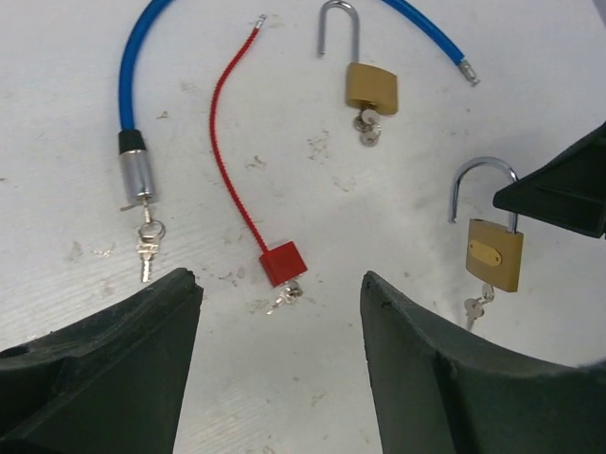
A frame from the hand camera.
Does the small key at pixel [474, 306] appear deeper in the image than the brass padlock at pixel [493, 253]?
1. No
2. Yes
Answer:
2
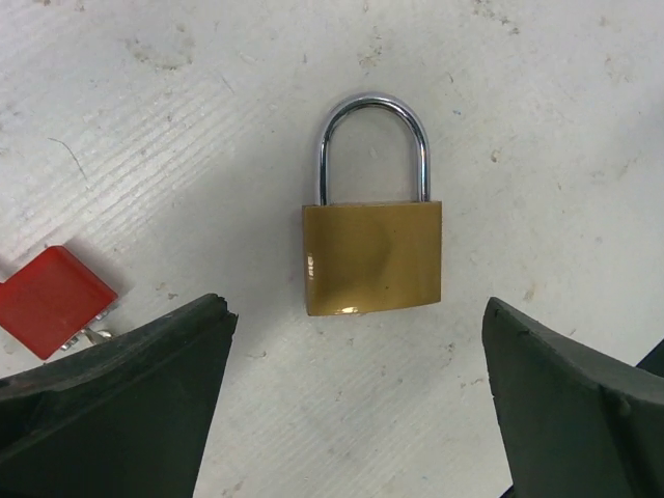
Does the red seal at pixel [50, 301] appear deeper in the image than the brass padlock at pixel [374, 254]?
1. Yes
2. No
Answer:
2
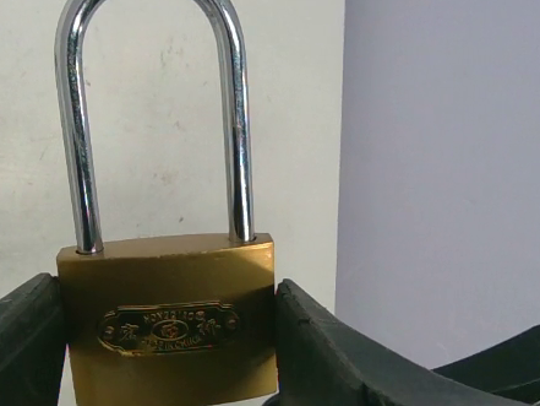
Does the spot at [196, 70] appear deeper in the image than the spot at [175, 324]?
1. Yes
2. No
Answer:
1
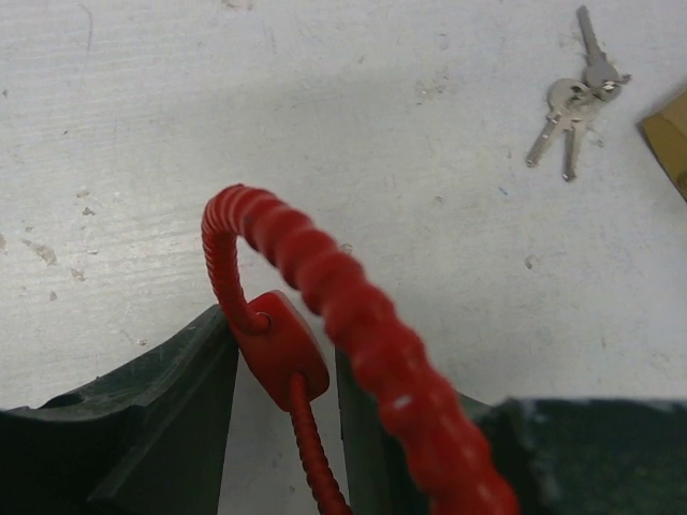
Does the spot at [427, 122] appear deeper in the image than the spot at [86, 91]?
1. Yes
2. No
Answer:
1
